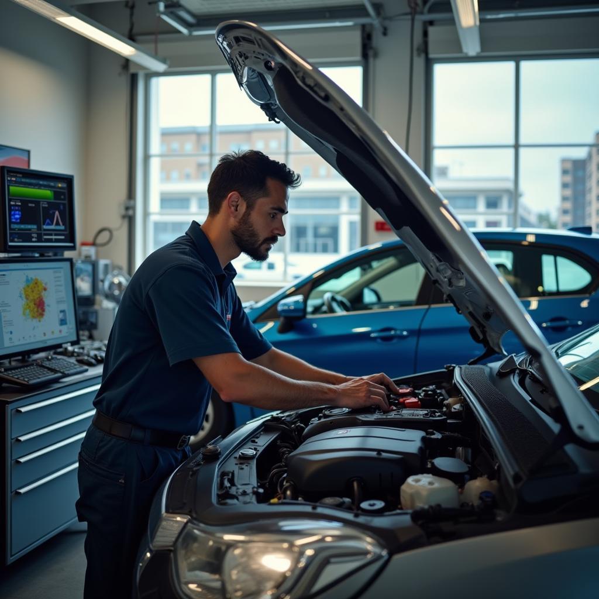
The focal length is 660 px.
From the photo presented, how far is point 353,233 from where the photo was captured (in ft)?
27.7

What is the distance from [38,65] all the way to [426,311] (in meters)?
5.84

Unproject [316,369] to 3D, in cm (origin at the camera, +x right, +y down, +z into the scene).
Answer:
(6, 24, 225)

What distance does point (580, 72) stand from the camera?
24.4 feet

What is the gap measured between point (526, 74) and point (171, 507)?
7349 millimetres

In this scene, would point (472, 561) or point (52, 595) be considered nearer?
point (472, 561)

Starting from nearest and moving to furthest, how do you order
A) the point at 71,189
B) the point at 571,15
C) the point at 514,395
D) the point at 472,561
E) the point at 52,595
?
1. the point at 472,561
2. the point at 514,395
3. the point at 52,595
4. the point at 71,189
5. the point at 571,15

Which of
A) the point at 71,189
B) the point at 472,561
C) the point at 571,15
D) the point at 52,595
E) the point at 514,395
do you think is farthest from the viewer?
the point at 571,15

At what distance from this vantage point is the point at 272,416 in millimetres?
2041

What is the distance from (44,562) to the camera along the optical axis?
2.90m

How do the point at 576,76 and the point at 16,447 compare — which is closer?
the point at 16,447

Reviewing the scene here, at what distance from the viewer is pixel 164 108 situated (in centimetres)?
857

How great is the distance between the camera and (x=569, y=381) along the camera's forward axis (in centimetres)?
121

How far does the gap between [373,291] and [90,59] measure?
5986mm

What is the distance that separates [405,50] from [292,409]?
21.4ft

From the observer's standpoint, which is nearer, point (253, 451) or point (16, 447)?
point (253, 451)

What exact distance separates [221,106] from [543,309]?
5.87m

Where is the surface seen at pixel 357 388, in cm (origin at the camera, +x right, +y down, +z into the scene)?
(16, 24, 182)

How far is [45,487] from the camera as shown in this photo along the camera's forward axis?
9.32 feet

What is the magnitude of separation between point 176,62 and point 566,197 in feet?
16.7

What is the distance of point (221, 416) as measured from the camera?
4117 mm

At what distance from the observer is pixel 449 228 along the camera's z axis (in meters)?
1.25

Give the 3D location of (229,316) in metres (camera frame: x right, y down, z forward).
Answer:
(-0.22, 0.05, 2.09)
